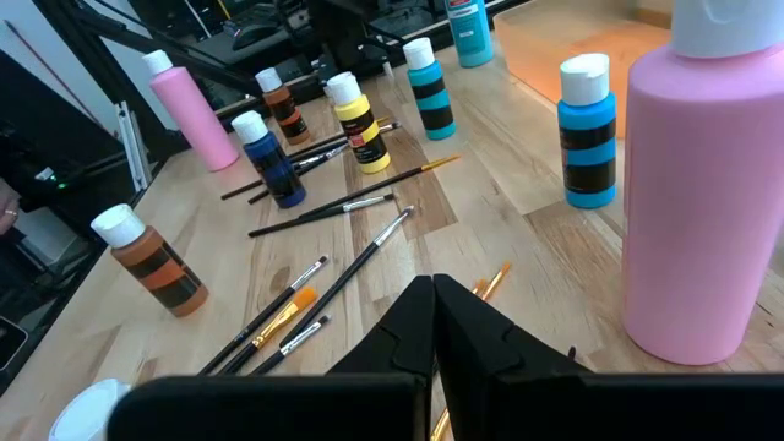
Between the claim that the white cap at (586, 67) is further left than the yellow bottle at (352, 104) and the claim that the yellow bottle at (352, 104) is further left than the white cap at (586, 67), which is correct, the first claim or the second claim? the second claim
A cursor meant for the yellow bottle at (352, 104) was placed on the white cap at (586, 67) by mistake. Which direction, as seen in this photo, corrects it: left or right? left
